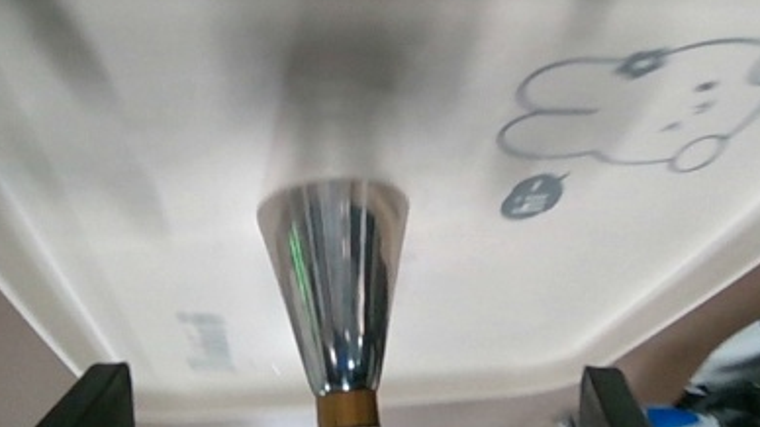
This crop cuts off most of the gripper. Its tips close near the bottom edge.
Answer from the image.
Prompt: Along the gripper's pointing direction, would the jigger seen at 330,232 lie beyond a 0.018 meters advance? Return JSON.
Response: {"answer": true}

